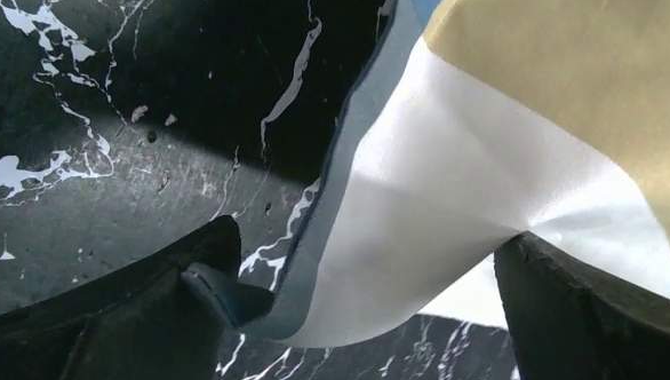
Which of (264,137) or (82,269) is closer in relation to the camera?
(82,269)

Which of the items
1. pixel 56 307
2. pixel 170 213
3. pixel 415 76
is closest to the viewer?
pixel 56 307

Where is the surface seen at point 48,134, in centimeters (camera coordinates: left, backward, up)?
(9.4, -16.8, 1.8)

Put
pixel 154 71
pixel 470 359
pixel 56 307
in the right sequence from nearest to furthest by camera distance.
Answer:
pixel 56 307
pixel 154 71
pixel 470 359

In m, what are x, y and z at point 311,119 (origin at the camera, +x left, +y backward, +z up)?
(0.010, -0.225, 0.032)

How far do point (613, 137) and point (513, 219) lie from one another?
0.055 metres

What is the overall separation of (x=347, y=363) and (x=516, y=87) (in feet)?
0.717

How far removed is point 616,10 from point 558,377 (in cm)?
12.5

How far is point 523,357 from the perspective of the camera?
12.0cm

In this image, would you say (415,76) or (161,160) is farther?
(161,160)

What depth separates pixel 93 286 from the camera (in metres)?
0.096

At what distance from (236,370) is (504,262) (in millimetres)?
175

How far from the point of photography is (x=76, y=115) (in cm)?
17.0

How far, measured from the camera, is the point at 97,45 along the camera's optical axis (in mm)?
165

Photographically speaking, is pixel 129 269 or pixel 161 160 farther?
pixel 161 160

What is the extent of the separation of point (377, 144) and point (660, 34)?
0.112 m

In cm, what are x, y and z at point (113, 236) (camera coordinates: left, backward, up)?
(8.4, -19.5, -1.7)

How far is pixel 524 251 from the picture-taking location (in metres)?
0.118

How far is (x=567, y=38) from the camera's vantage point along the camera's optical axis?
0.156 meters

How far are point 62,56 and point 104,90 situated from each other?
16 millimetres

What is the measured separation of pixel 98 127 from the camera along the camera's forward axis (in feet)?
0.577

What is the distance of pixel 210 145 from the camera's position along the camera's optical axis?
20.3 centimetres

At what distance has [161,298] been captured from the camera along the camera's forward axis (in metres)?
0.098
